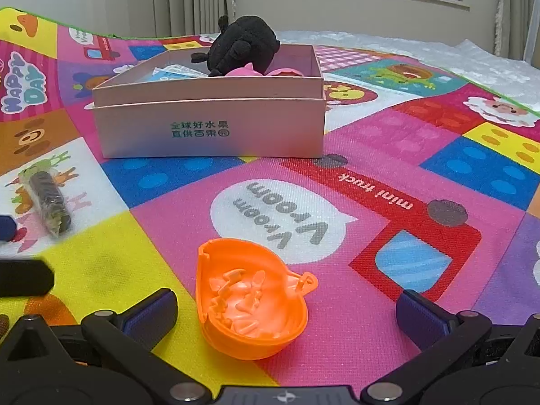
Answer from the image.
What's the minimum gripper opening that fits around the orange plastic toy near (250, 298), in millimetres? ~40 mm
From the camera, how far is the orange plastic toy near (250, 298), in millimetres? ~113 mm
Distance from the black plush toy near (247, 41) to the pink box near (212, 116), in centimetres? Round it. ~12 cm
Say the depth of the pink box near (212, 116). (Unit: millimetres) ~247 mm
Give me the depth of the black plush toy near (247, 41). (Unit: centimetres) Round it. ~31 cm
